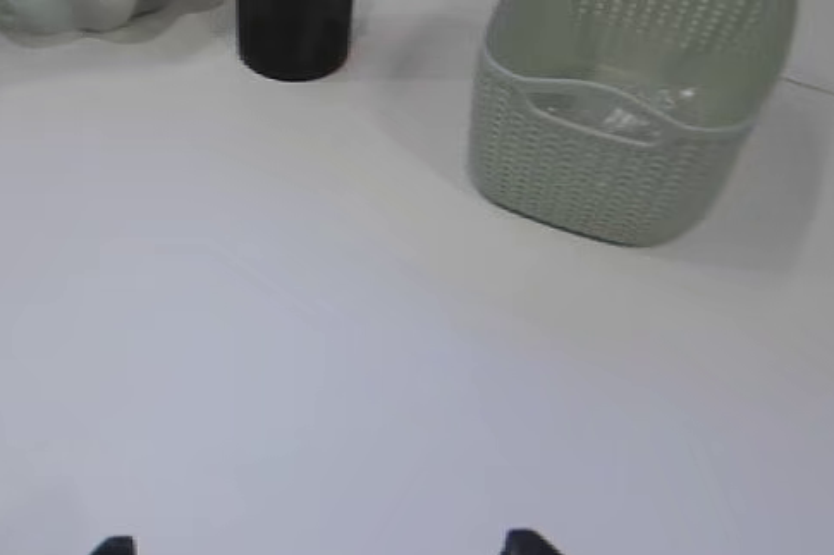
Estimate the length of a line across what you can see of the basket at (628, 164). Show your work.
Actual size ≈ 14.3 cm
Edge pixels: (470, 123), (754, 123)
Size in the image = 754 - 470 = 284 px
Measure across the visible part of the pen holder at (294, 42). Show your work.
Actual size ≈ 7.7 cm
Edge pixels: (238, 41), (351, 41)
Size in the image = 351 - 238 = 113 px
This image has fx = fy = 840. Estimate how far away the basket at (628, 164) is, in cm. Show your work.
Distance = focal length * actual size / size in the image = 840 * 14.3 / 284 = 42.3 cm
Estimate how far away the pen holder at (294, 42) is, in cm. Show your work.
Distance = focal length * actual size / size in the image = 840 * 7.7 / 113 = 57.2 cm
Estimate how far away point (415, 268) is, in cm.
47.6
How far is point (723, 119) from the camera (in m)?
0.545
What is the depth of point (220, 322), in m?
0.446
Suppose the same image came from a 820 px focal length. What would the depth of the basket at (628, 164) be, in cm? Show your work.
Distance = focal length * actual size / size in the image = 820 * 14.3 / 284 = 41.3 cm
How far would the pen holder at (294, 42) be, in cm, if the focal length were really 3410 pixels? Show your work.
Distance = focal length * actual size / size in the image = 3410 * 7.7 / 113 = 232.4 cm
